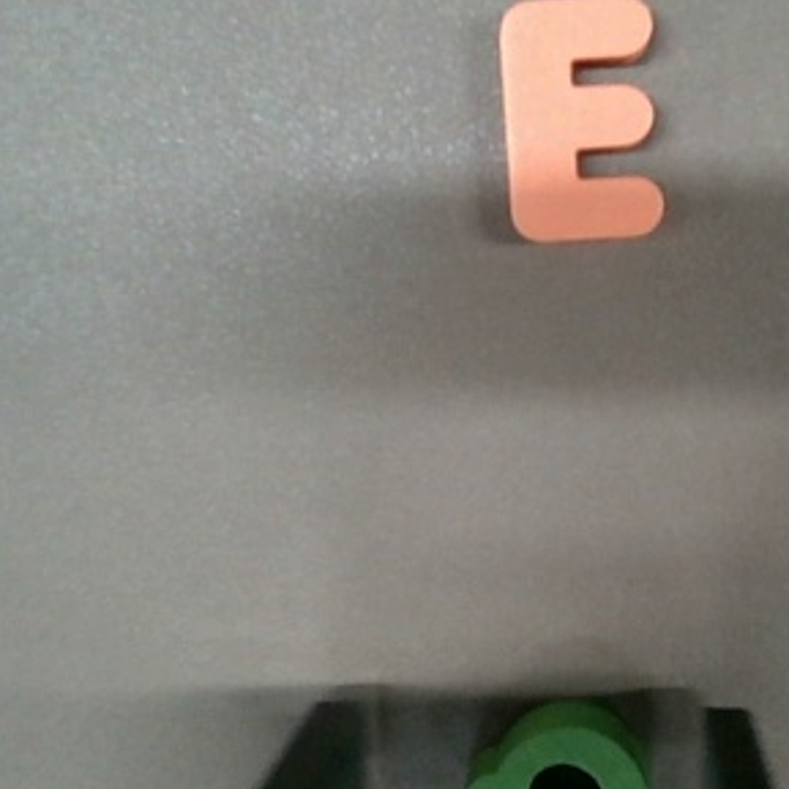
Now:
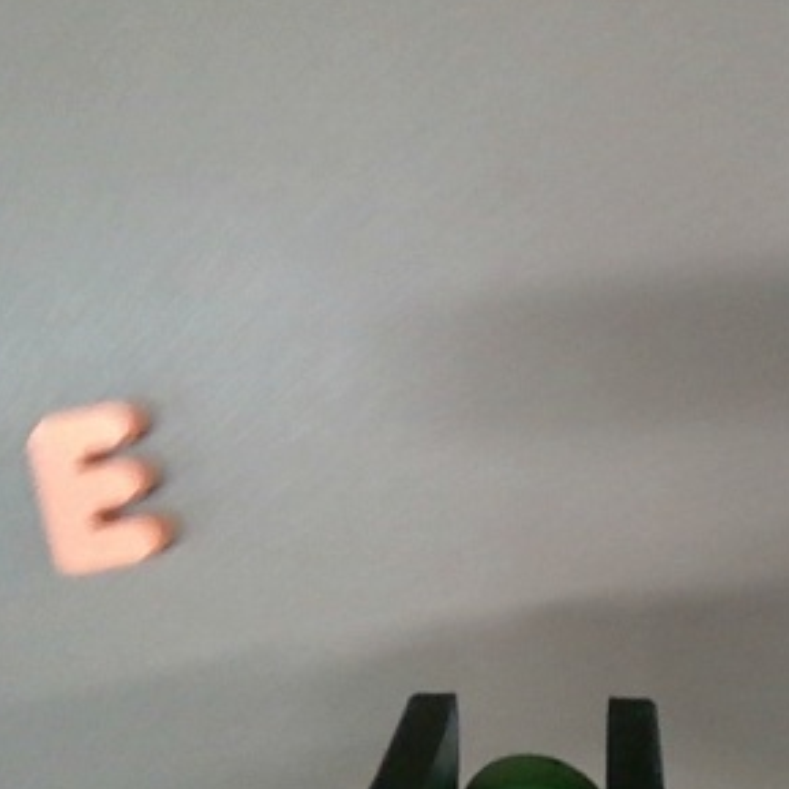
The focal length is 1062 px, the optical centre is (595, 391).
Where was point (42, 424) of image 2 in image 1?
[522, 6]
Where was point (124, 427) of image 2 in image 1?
[641, 31]
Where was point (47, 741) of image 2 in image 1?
[437, 477]
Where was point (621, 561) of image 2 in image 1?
out of view
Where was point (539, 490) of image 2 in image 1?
out of view
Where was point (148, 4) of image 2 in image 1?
out of view
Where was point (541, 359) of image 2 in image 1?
out of view
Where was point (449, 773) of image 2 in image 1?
on the gripper
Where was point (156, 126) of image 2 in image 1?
out of view
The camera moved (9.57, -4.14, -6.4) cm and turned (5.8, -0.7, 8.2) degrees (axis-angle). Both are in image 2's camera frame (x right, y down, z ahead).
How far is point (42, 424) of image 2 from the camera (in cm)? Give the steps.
Same point in image 1: (522, 6)
Lens distortion: small
With the camera's turn undone = (522, 6) rotated by (-5.8, 0.7, -8.2) degrees = (492, 137)
Shift in x = 492 - 42 = 450 px
Pixels from centre = 492 - 595 = -103 px
Depth = (focal length * move right - pixels from centre * move ahead) / shift = (1062 * 9.57 - (-103) * (-6.4)) / 450 = (10163.34 - 659.2) / 450 = 9504.14 / 450 = 21.1 cm
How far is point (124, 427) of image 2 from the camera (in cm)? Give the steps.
Same point in image 1: (641, 31)
Lens distortion: small
With the camera's turn undone = (641, 31) rotated by (-5.8, 0.7, -8.2) degrees = (610, 143)
Shift in x = 610 - 124 = 486 px
Pixels from centre = 610 - 595 = 15 px
Depth = (focal length * move right - pixels from centre * move ahead) / shift = (1062 * 9.57 - 15 * (-6.4)) / 486 = (10163.34 - (-96)) / 486 = 10259.34 / 486 = 21.1 cm
